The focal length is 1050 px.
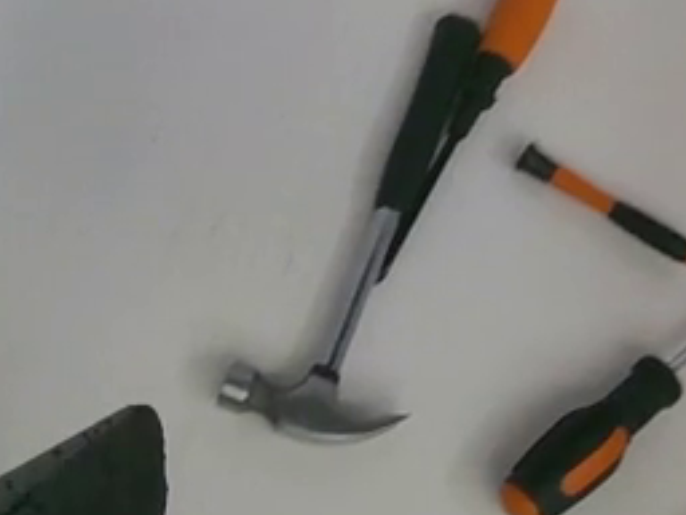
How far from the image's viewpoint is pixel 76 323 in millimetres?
429

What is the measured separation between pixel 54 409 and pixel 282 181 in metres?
0.133

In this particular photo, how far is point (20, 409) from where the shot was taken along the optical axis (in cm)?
41.5

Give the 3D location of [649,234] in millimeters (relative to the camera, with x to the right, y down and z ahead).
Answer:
(142, -11, 471)

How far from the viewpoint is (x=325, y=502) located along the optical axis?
42.0 cm

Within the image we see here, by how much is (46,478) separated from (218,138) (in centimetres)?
35.7

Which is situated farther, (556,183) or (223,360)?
(556,183)

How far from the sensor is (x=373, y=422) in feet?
1.408

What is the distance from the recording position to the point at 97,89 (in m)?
0.465

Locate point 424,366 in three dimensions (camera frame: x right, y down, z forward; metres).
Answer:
(0.036, 0.047, 0.445)

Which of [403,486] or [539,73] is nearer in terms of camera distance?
[403,486]

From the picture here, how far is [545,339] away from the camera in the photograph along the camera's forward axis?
458 mm

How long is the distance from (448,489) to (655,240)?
0.151m

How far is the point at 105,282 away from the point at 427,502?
15.8 cm

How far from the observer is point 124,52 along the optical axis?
0.473 meters

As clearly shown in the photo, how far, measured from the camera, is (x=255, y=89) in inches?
18.77

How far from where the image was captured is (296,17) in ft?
1.617

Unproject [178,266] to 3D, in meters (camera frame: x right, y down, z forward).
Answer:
(-0.066, 0.004, 0.443)

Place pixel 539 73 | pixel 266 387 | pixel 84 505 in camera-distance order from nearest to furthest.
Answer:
pixel 84 505
pixel 266 387
pixel 539 73

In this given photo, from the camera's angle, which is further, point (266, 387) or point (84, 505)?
point (266, 387)

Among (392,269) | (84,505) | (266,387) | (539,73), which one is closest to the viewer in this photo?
(84,505)

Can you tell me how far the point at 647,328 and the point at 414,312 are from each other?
0.360 feet
